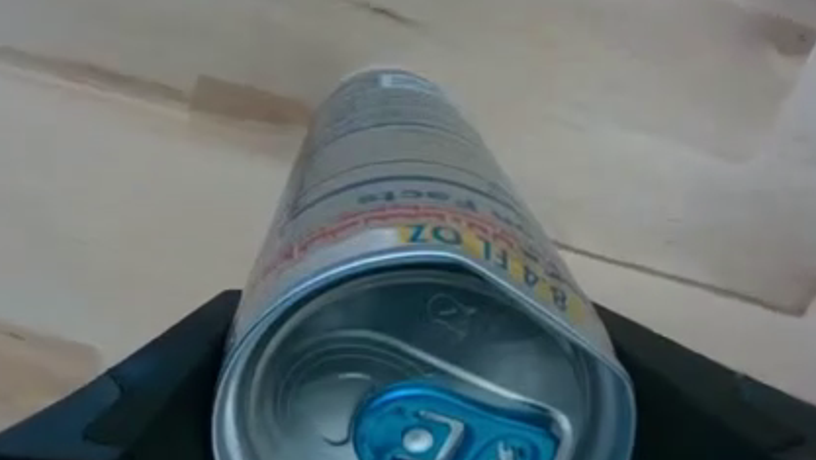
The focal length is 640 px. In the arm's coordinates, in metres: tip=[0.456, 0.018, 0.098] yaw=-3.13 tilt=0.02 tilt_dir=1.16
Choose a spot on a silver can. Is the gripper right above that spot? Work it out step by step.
Silver can: at (423, 417)
Going straight down, the gripper lands at: (402, 319)
Offset right in the image ≈ 0.000 m
Offset up in the image ≈ 0.008 m (measured parallel to the ground, though from here the point appears below the landing spot)
Image right, in the arm's axes = (cos(yaw), sin(yaw)) = (cos(-3.13), sin(-3.13)) = (-1.000, -0.012)
Image up, in the arm's axes = (-sin(yaw), cos(yaw)) = (0.012, -1.000)
Move = offset right × image right + offset up × image up = 0.000 × (-1.000, -0.012) + 0.008 × (0.012, -1.000) = (0.000, -0.008) m
Goal = tip + move = (0.456, 0.018) + (0.000, -0.008) = (0.456, 0.010) m
Length of the move = √(0.000² + (-0.008)²) = 0.008 m
Lined up (within 0.02 m)? 0.008 < 0.02, so yes
